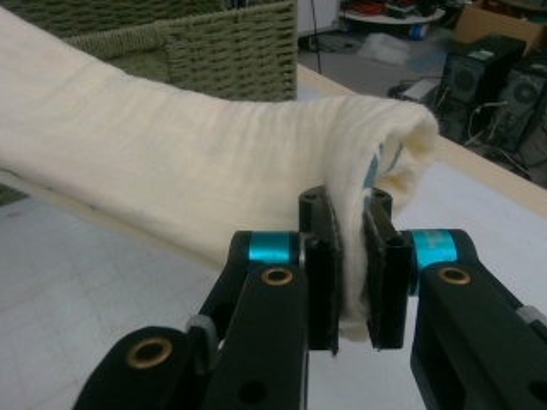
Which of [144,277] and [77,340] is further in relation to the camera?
[144,277]

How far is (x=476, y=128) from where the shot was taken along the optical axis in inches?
59.52

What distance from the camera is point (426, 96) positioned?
1.59 metres

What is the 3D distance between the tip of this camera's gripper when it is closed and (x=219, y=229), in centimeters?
5.7

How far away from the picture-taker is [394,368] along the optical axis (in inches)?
8.59

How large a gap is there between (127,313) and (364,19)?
106.83 inches

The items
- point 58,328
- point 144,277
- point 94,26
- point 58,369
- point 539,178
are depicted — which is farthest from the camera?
point 539,178

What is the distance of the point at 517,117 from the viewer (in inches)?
55.24

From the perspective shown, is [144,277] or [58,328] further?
[144,277]

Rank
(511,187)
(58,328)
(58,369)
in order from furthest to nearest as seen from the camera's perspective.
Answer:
(511,187) → (58,328) → (58,369)

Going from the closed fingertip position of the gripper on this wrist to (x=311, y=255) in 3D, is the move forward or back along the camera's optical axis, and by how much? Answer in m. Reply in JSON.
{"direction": "back", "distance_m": 0.033}

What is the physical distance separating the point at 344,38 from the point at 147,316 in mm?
2749

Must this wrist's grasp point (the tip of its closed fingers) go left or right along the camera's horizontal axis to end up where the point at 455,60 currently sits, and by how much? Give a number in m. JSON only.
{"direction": "right", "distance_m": 0.702}

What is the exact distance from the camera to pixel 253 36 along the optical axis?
1.260ft

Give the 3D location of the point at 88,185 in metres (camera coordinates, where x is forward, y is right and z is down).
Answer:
(0.163, -0.078, -0.008)

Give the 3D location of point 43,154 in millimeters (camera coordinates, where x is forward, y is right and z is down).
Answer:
(172, -101, -22)

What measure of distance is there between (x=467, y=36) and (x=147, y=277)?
2.57m

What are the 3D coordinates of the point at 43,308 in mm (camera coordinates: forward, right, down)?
(259, -152, 69)

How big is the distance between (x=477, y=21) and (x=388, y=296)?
8.621 feet

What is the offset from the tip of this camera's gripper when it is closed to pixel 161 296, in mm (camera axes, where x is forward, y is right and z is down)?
(151, -94, 57)

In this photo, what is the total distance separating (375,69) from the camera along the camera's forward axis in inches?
87.13

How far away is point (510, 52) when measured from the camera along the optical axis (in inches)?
55.28

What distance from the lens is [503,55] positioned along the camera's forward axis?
4.517ft

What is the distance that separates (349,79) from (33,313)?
210.6 centimetres

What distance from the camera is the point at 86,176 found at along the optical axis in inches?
6.42

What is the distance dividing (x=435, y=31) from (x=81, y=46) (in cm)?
301.6

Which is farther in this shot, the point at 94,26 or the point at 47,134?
the point at 94,26
